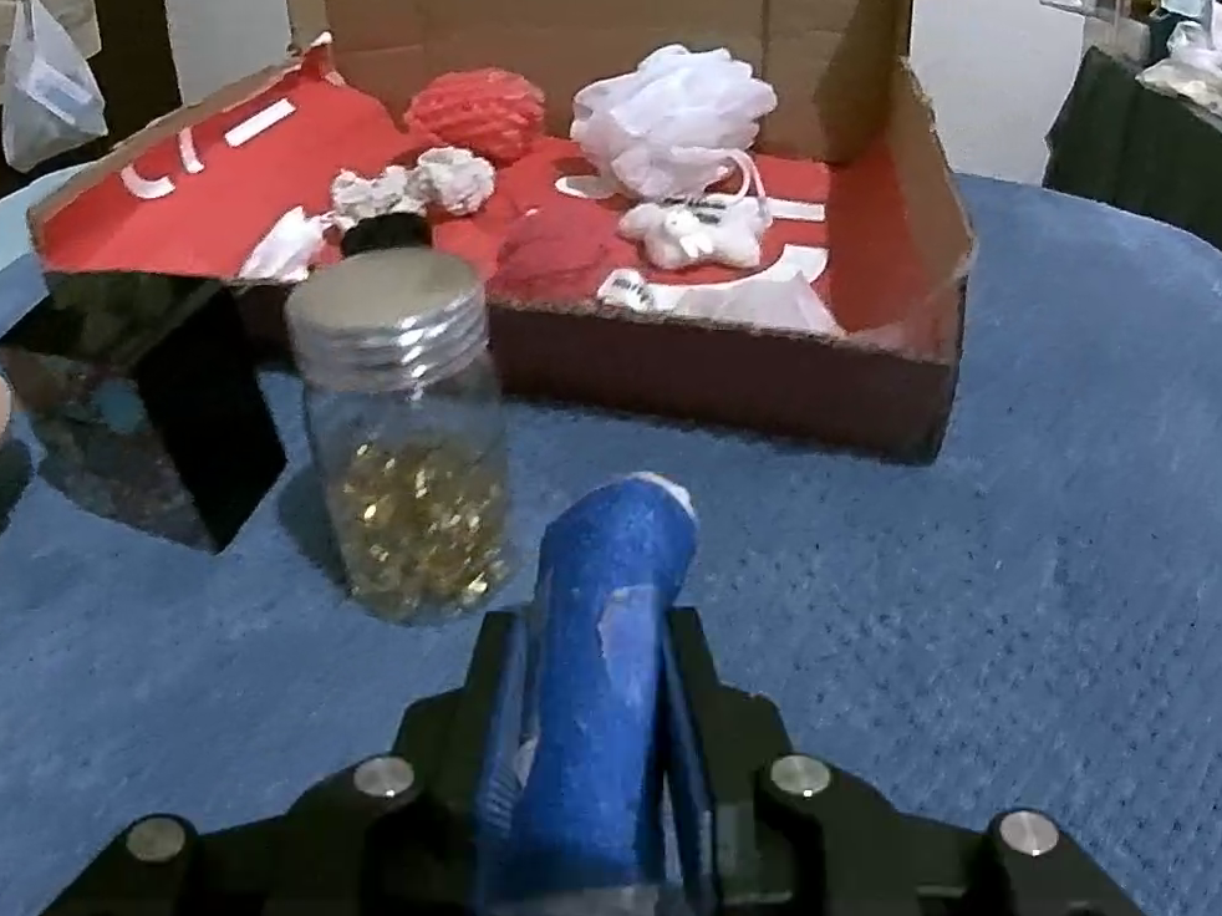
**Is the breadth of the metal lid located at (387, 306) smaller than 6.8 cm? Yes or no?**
yes

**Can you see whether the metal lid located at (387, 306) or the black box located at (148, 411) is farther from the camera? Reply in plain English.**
Between the metal lid located at (387, 306) and the black box located at (148, 411), the one lying at greater depth is the black box.

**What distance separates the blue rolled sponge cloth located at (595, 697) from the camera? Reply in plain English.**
The photo places the blue rolled sponge cloth located at (595, 697) at a depth of 10.0 cm.

